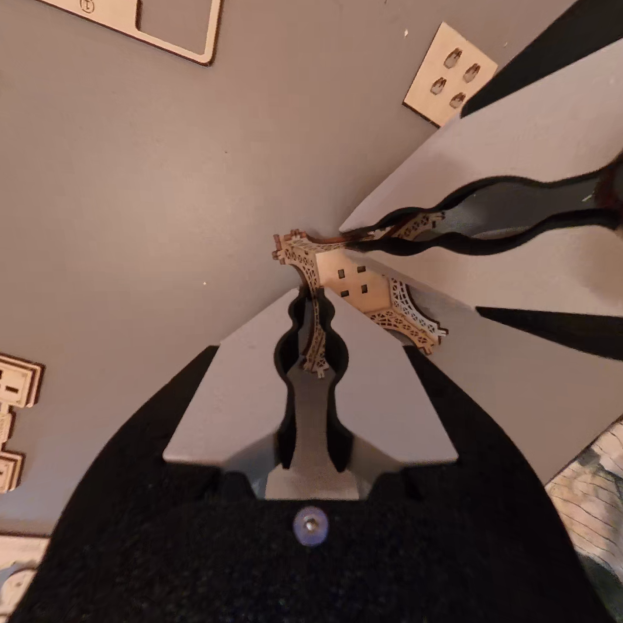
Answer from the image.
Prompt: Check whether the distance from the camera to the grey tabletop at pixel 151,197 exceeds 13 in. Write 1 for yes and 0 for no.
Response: 0

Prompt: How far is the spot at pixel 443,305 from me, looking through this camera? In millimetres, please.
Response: Approx. 172 mm

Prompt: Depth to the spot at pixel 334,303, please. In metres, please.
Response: Approx. 0.119 m

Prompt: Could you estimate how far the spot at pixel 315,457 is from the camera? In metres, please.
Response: Approx. 0.191 m

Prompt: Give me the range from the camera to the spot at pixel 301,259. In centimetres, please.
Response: Approx. 13.8 cm

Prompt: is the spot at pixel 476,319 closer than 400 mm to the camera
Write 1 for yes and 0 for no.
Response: 1

